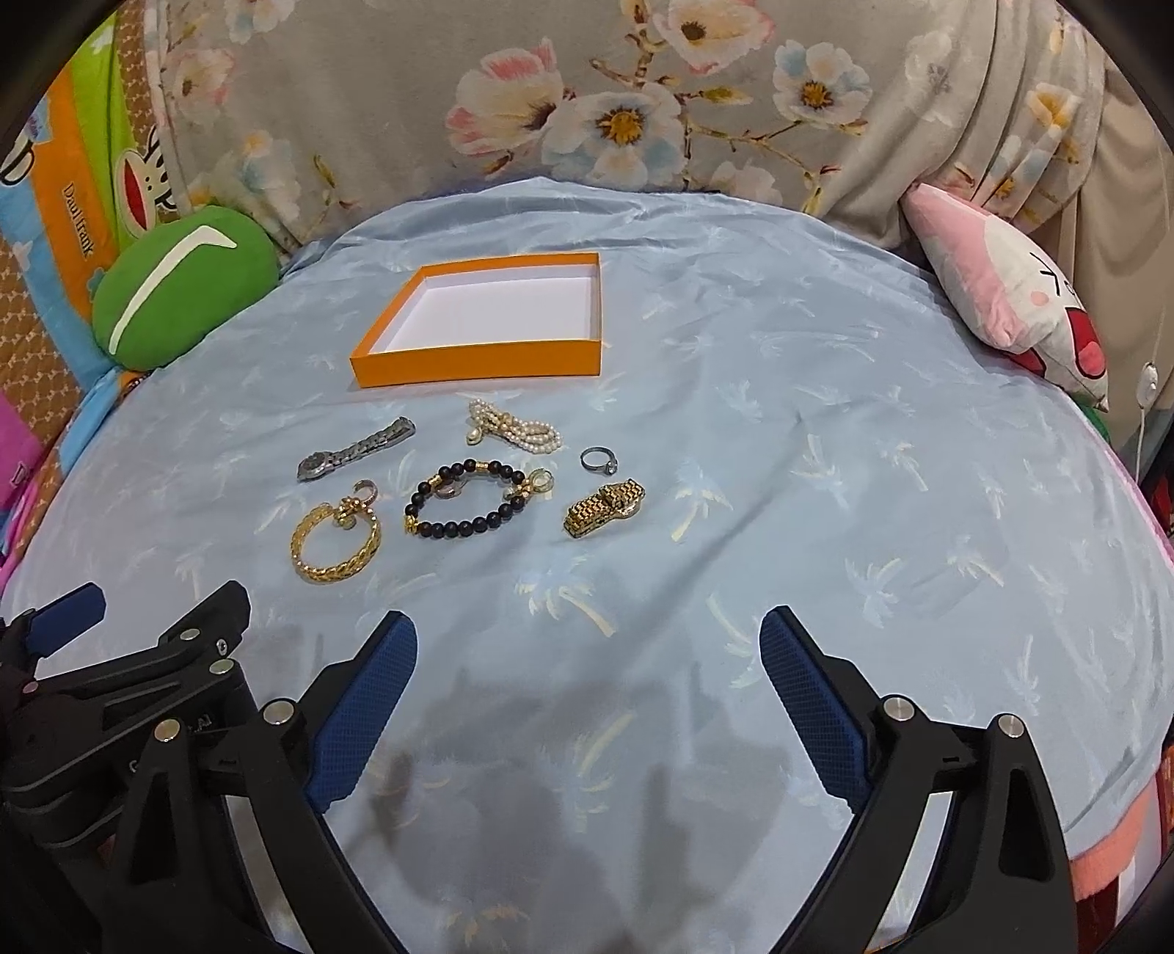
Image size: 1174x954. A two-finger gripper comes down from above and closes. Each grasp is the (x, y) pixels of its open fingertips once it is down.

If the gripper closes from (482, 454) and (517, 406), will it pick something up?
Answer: Yes

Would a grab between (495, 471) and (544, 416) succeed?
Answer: No

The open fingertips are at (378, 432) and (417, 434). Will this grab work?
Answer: No

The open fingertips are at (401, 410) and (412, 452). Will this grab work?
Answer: Yes

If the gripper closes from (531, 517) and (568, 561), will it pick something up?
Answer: No

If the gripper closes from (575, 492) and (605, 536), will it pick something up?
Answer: Yes

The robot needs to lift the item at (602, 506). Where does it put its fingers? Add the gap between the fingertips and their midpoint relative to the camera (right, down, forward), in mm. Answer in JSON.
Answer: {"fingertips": [[586, 485], [627, 524]], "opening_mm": 36, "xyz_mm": [9, 6, 250]}

